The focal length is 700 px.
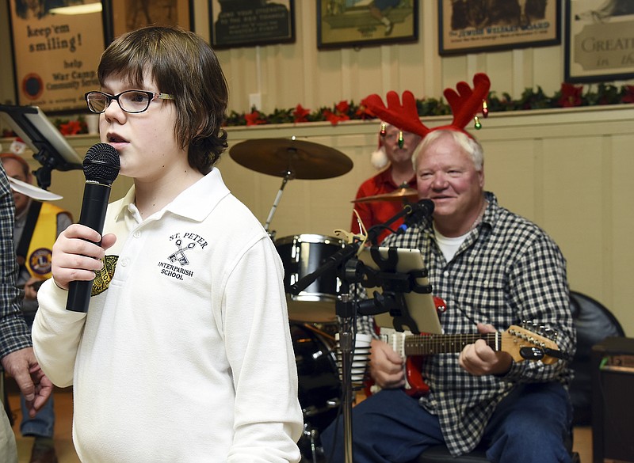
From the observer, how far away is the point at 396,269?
2.20 m

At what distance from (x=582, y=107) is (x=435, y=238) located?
74.2 inches

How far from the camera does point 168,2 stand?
203 inches

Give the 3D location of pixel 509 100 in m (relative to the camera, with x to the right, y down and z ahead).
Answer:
(1.18, -0.80, 4.25)

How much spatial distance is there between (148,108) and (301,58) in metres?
3.93

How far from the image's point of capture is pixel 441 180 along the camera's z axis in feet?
8.84

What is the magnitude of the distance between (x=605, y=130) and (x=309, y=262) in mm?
2130

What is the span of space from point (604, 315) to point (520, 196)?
1141 millimetres

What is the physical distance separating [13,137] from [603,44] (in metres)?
4.26

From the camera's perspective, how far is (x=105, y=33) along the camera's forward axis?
536 centimetres

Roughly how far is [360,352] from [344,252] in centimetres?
69

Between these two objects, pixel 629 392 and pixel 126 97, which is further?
pixel 629 392

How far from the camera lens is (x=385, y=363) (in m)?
2.56

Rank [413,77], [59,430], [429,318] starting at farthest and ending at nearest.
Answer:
[413,77] → [59,430] → [429,318]

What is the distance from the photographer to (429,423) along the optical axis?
2.44m

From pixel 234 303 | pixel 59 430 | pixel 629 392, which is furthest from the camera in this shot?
pixel 59 430

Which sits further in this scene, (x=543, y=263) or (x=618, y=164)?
(x=618, y=164)

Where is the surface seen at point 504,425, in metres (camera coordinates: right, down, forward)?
(0.60, 0.62, 2.21)

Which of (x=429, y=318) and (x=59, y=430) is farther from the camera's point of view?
(x=59, y=430)

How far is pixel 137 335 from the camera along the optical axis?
1.09 m

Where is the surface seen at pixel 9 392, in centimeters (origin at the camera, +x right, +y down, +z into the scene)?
(-208, 109, 470)

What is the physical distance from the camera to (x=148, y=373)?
1078 mm

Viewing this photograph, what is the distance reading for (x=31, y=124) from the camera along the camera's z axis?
270 centimetres
